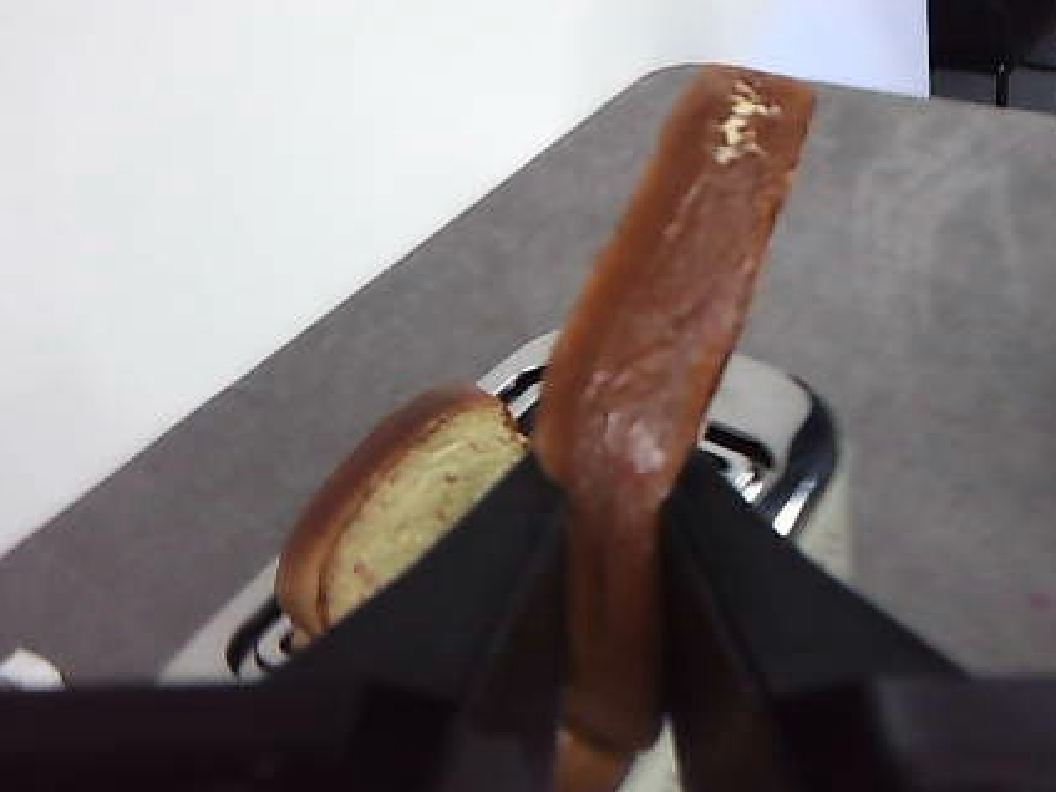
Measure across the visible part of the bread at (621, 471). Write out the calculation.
Physical size ≈ 7.1 cm
Endpoints: (563, 711), (721, 68)
Size in the image = sqrt((721 - 563)^2 + (711 - 68)^2) = 662 px
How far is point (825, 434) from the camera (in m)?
0.409
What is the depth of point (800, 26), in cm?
137.7
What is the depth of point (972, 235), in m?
0.808
